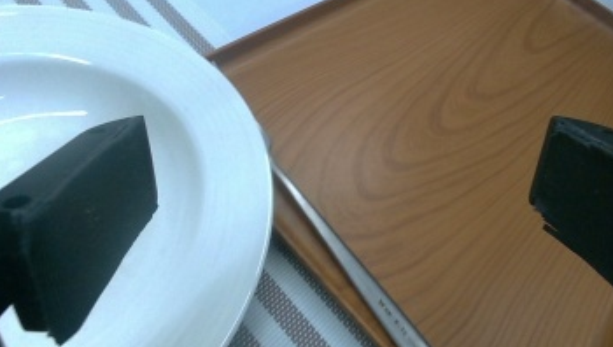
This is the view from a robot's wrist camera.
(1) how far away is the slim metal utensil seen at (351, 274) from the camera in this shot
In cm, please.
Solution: 18.3 cm
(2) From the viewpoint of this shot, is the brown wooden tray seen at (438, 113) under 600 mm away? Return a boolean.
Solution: true
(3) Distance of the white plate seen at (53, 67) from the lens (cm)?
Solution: 19.3 cm
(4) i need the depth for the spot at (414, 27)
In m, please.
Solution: 0.290 m
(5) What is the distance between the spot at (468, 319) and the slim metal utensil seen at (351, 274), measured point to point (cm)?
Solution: 6.4 cm
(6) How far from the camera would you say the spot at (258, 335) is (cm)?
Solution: 17.0 cm
